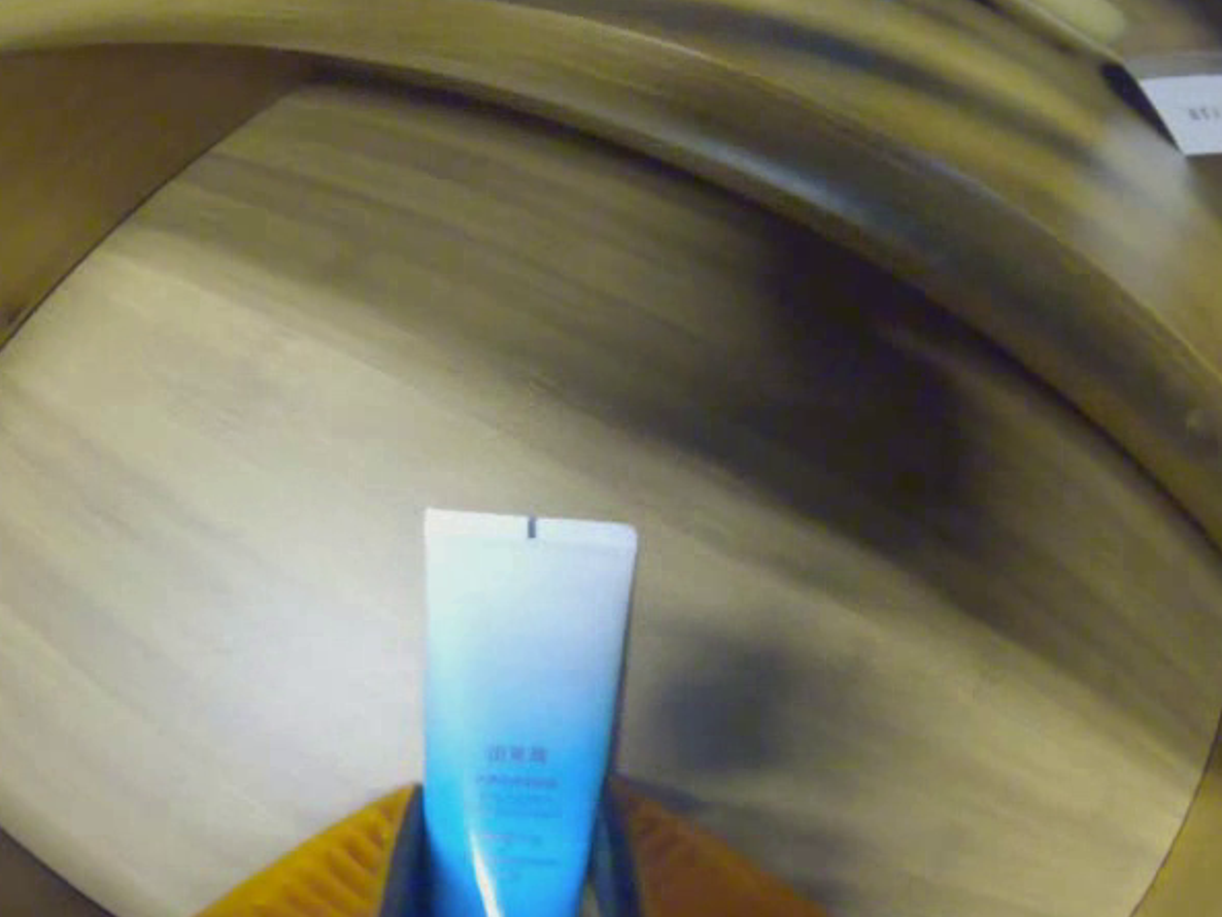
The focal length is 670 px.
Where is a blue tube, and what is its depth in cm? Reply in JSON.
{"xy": [522, 749], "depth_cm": 11.6}
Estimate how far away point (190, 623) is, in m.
0.151
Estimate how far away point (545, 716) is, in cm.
11.5
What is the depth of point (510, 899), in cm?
11.4
